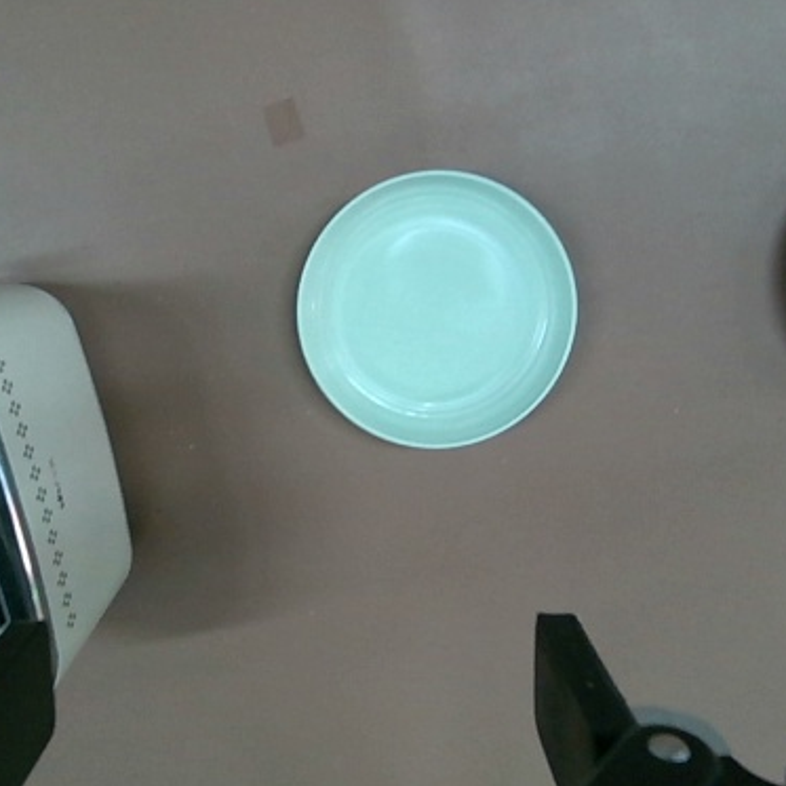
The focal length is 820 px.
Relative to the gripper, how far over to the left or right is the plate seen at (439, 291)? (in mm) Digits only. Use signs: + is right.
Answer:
+74
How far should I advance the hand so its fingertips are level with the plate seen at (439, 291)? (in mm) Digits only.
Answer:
437
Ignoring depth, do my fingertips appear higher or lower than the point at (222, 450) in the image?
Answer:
lower
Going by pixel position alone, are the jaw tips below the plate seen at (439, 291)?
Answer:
yes
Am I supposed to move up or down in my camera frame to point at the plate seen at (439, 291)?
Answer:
up
